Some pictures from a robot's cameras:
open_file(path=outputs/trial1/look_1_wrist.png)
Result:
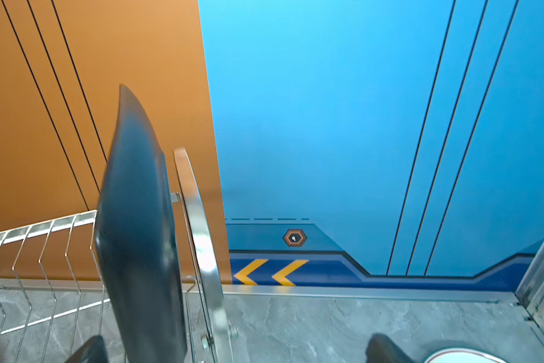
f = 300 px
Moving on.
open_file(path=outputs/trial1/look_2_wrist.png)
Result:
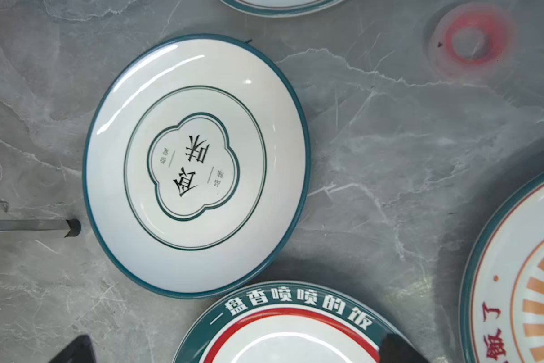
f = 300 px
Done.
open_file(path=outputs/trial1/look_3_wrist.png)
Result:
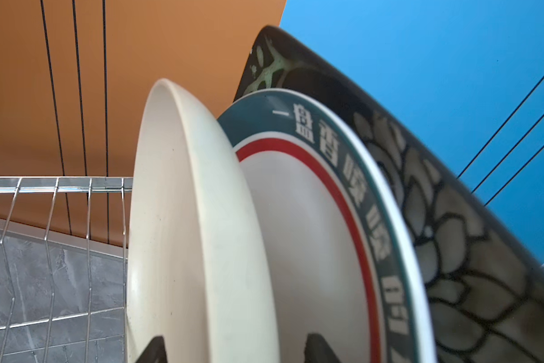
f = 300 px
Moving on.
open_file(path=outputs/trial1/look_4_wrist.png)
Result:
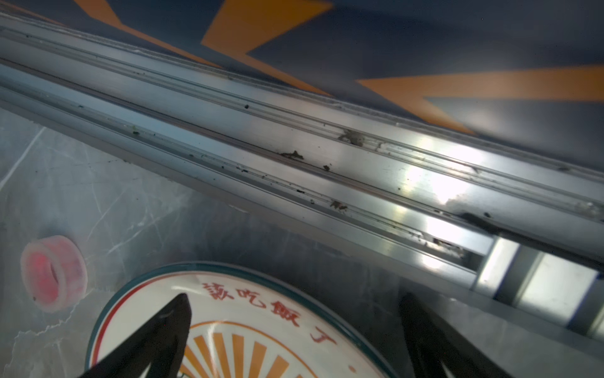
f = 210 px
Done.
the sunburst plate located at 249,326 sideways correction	2.2 centimeters to the left.
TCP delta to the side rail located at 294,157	0.2 centimeters to the right, 4.4 centimeters up and 5.7 centimeters forward.
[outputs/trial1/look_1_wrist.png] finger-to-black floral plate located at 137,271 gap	4.7 centimeters.
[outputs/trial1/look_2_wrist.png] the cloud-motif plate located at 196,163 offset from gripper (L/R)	3.2 centimeters to the left.
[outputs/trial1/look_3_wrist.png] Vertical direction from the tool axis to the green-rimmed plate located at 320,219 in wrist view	Up.
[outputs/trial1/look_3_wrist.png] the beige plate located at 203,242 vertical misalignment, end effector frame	4.4 centimeters up.
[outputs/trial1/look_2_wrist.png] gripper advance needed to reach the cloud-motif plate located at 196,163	17.9 centimeters.
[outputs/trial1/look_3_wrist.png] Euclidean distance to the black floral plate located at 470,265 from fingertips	6.9 centimeters.
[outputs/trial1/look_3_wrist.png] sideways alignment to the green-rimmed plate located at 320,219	3.4 centimeters to the right.
